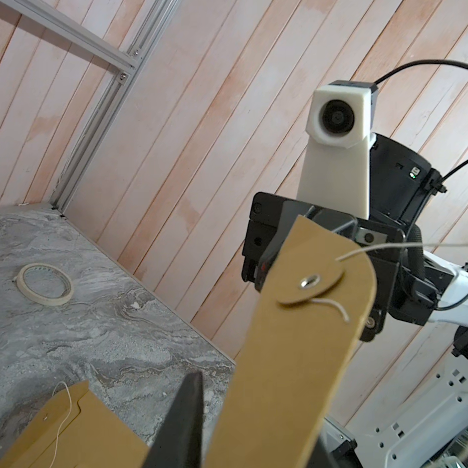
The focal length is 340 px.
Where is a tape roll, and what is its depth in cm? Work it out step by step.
Location: (30, 294)
Opposite edges: (19, 271), (71, 297)
Size in the image = sqrt((71 - 19)^2 + (297 - 271)^2) = 58 px
True size: about 9.4 cm
Depth = focal length * true size / size in the image = 340 * 9.4 / 58 = 55.1 cm
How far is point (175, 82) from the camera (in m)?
0.796
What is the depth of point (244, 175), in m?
0.791
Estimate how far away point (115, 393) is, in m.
0.491
